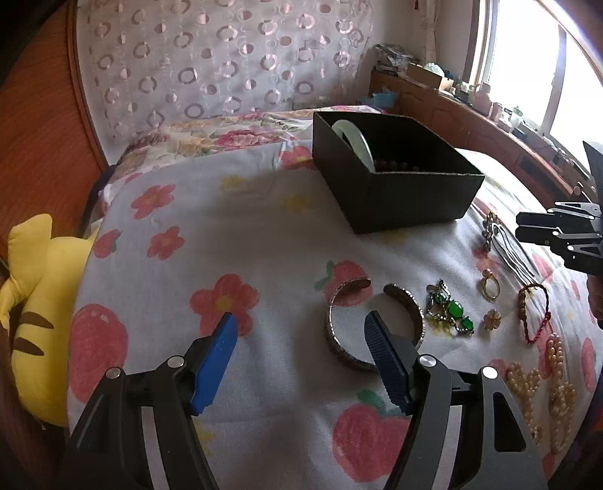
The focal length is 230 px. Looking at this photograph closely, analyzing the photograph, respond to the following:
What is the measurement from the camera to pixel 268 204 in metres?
0.19

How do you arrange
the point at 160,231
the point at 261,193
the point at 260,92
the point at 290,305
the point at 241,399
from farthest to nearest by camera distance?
the point at 260,92 → the point at 261,193 → the point at 160,231 → the point at 290,305 → the point at 241,399

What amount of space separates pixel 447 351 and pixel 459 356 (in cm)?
1.1

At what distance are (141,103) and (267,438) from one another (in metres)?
2.07

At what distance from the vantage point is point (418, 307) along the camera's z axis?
128 mm

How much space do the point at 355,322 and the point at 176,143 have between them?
102.5cm

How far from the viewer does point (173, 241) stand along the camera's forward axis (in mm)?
166

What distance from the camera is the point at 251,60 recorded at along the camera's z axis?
4.163 feet

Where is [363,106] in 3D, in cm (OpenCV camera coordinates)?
(37.9, -91.0, 115.2)

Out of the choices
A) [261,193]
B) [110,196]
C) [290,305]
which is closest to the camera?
[290,305]

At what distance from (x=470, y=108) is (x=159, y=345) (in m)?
1.87

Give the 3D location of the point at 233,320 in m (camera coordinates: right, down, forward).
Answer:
(-0.035, 0.033, 0.113)

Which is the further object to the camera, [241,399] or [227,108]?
[227,108]

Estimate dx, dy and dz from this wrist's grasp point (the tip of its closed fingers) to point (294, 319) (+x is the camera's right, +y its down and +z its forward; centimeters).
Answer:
(-0.4, 0.2, 0.1)

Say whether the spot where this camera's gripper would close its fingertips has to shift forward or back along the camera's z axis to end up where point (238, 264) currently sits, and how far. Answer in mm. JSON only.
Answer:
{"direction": "forward", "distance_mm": 24}

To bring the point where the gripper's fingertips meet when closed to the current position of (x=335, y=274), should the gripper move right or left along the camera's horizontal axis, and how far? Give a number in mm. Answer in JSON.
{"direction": "right", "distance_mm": 23}

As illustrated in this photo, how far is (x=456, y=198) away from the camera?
16.3 cm

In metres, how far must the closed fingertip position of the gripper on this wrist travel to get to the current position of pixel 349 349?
0.03

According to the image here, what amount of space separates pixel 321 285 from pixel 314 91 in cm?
205.4

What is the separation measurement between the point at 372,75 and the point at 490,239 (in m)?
2.23

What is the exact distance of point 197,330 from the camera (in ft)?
0.41

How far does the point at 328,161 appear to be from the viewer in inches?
7.76

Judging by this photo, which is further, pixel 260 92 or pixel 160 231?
pixel 260 92

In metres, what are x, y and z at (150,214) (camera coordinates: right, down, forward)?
(-0.145, -0.041, 0.186)

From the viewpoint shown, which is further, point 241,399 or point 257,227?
point 257,227

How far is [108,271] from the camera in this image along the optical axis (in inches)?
5.68

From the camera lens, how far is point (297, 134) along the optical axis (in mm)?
872
